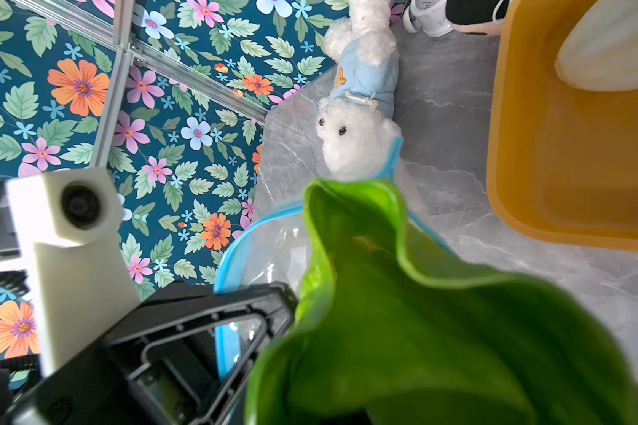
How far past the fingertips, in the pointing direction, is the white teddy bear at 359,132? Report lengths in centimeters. 32.0 centimeters
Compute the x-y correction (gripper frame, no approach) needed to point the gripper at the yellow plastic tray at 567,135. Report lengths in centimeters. right 26.9 centimeters / up 4.8 centimeters
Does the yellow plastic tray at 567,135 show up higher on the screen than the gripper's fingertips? yes
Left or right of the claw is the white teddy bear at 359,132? right
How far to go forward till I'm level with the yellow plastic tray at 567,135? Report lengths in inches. 7.8 inches
